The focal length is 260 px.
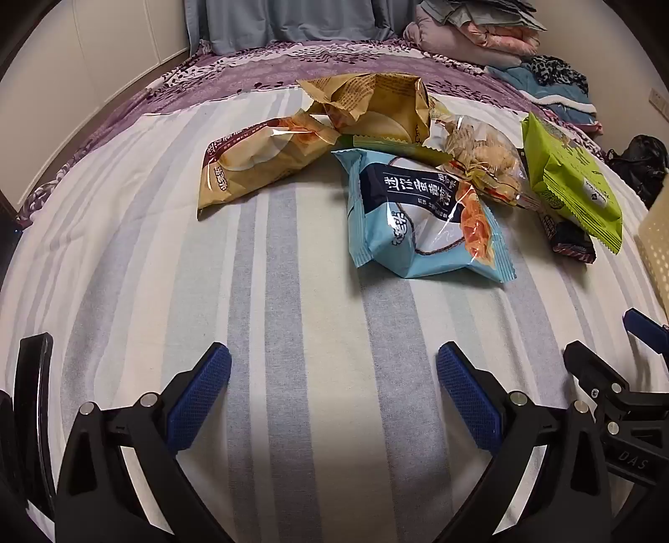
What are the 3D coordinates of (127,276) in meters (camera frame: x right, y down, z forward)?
(-0.140, 0.002, 0.136)

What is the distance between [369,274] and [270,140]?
10.3 centimetres

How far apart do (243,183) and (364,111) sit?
0.090 meters

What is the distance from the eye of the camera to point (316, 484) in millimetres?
80

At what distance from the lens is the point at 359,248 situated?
0.110 m

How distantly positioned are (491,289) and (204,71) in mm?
1143

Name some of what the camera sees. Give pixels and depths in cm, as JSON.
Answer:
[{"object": "blue bag", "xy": [418, 217], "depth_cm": 11.5}]

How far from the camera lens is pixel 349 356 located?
11.1 cm

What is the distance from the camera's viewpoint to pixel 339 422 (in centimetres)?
9.6

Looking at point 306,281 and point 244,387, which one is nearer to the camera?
point 244,387

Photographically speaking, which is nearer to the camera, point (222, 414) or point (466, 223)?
point (222, 414)

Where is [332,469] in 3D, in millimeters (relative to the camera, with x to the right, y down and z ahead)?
(0, 81, 84)

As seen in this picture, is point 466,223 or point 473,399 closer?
point 473,399

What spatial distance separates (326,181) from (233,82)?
67.1 centimetres

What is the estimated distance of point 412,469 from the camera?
82 mm

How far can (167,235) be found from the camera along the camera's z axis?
153 mm

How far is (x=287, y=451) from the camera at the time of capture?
0.089 metres

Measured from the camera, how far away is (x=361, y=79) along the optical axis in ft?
0.416
